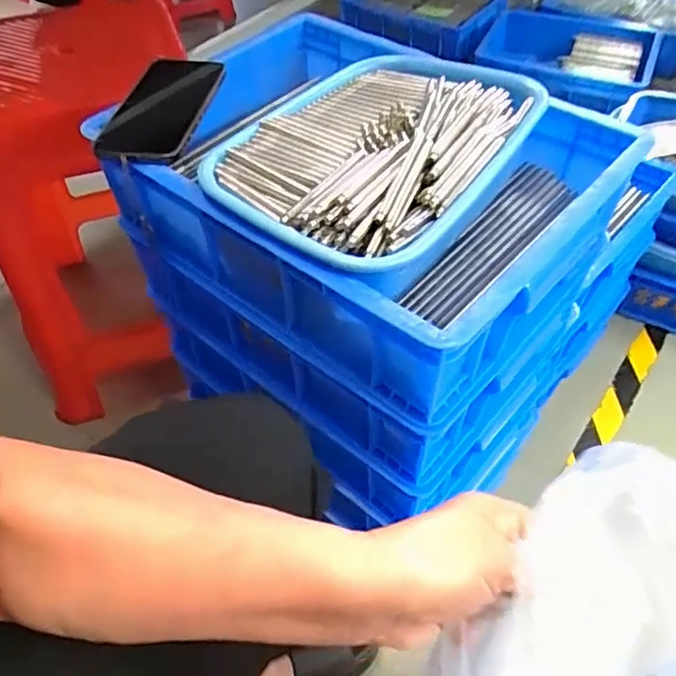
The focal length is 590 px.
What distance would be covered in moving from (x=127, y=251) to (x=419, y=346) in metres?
1.01

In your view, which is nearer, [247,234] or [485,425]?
[247,234]

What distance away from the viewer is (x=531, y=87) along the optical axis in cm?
50.6

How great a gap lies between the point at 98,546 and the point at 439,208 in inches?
12.23

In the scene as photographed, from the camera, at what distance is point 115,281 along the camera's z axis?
1312mm

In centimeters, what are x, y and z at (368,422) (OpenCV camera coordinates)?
(2.7, 7.5, 52.0)

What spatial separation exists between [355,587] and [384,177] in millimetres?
294

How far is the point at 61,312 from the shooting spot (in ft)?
2.66

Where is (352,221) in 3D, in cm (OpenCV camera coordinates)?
(1.0, -7.9, 40.5)

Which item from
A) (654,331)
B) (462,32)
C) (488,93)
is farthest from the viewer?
(462,32)

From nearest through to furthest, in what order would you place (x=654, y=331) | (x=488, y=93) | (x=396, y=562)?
(x=396, y=562)
(x=488, y=93)
(x=654, y=331)

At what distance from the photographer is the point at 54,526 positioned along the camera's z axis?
270 mm

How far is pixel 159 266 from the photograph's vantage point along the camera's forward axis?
0.59 m

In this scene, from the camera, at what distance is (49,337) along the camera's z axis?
83.5cm

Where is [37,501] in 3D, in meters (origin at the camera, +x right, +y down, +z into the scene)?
(-0.143, 0.078, 0.272)

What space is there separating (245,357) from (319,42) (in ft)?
1.16

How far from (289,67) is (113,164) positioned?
25.3 cm

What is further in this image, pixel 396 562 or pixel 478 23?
pixel 478 23

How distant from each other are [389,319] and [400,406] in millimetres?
99

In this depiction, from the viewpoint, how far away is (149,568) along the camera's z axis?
268 mm

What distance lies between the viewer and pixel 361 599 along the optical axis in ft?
0.88

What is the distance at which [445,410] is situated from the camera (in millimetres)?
445

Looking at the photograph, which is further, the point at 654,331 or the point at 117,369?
the point at 654,331
